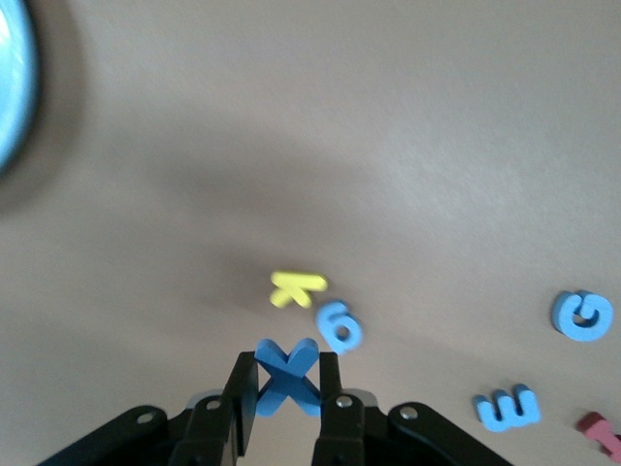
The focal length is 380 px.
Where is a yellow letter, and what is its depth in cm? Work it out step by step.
Position in the image: (296, 287)
Endpoints: (275, 289), (322, 291)
Size in pixels = sqrt((322 - 275)^2 + (291 - 289)^2) = 47 px
Actual size ≈ 3.1 cm
Depth = focal length * actual size / size in pixels = 380 * 3.1 / 47 = 25.1 cm
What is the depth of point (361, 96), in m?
0.225
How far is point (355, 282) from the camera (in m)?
0.244
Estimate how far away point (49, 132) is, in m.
0.243
